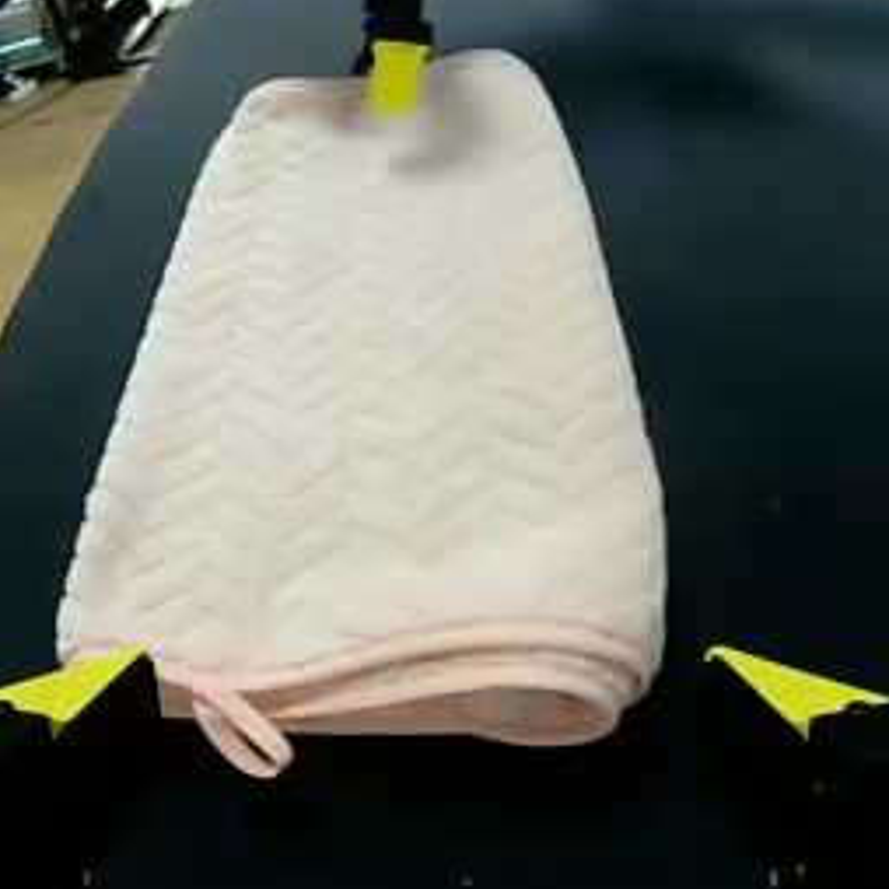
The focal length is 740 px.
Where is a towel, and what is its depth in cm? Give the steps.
Pixel: (390, 393)
Edges: (105, 443), (634, 386)
Span in pixels = √((634 − 105)² + (443 − 386)²) = 532 px
Real span ≈ 20.6 cm
Distance from the camera = focal length × real span / span in pixels = 740 × 20.6 / 532 = 28.7 cm
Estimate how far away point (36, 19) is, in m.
1.900
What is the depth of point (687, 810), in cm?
20.0
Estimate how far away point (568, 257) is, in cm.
31.2
